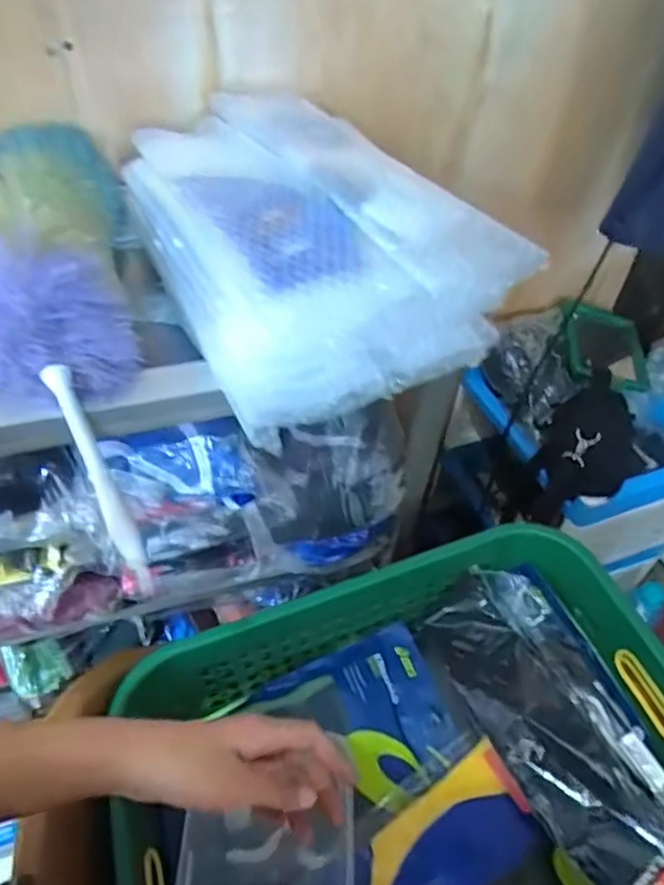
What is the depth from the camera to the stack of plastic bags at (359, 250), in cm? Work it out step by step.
Edges: (223, 93), (377, 399)
True size parallel to the image plane ~ 32.4 cm
Size in pixels = sqrt((377 - 223)**2 + (399 - 93)**2) = 343 px
Focal length ~ 610 px
Depth = focal length * true size / size in pixels = 610 * 32.4 / 343 = 57.6 cm
